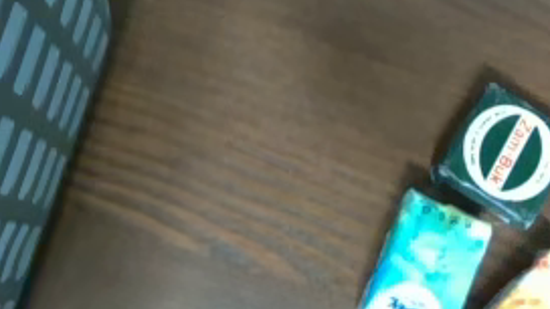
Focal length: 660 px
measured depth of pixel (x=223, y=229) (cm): 38.8
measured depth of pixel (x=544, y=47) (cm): 40.2
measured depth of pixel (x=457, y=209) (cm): 35.6
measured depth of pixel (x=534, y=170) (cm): 36.2
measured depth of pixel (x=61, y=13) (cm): 28.0
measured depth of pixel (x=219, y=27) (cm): 41.0
